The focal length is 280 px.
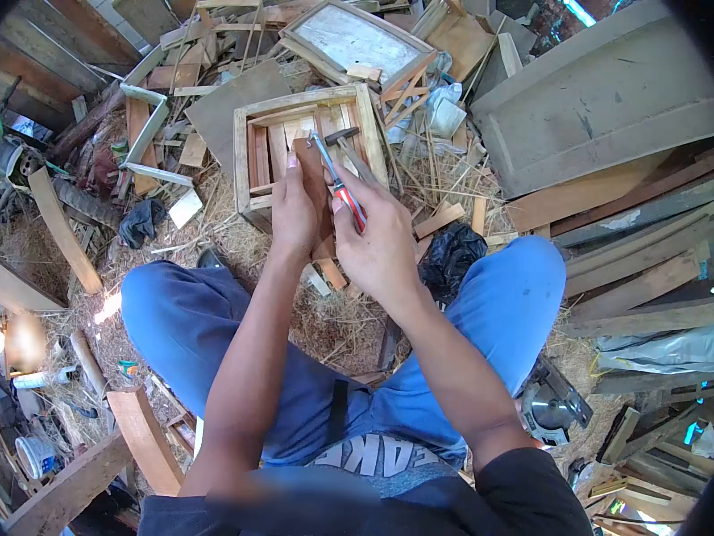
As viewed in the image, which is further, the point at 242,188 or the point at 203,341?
the point at 242,188

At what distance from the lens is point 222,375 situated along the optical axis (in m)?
0.270

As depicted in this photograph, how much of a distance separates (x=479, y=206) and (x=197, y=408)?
833 millimetres

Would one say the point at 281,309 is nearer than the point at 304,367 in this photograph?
Yes

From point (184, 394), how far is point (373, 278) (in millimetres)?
294

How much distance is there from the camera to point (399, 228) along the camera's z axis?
254mm

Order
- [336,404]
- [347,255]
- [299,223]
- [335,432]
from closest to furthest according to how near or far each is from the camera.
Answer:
[347,255] < [299,223] < [335,432] < [336,404]

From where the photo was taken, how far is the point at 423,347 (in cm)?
27.0

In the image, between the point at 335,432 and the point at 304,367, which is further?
the point at 304,367

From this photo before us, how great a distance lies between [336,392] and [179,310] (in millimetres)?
292

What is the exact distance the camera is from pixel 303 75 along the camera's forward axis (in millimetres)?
771

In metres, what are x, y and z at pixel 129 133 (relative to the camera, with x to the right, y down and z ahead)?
(-0.843, -0.523, 0.671)

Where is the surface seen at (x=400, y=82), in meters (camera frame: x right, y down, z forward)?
(0.107, -0.426, 0.523)

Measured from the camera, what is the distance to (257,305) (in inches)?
11.42

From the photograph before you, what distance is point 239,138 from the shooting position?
477 mm

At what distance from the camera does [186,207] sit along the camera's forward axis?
75.7 centimetres

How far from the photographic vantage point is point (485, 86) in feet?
2.426

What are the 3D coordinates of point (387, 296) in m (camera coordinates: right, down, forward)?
(0.028, 0.026, 0.258)

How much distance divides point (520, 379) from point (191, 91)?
0.994 metres

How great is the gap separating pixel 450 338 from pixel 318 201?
21.5 cm

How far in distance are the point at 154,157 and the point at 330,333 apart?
0.871 m

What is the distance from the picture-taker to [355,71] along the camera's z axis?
1.749 ft

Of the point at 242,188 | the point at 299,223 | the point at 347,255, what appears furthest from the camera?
the point at 242,188
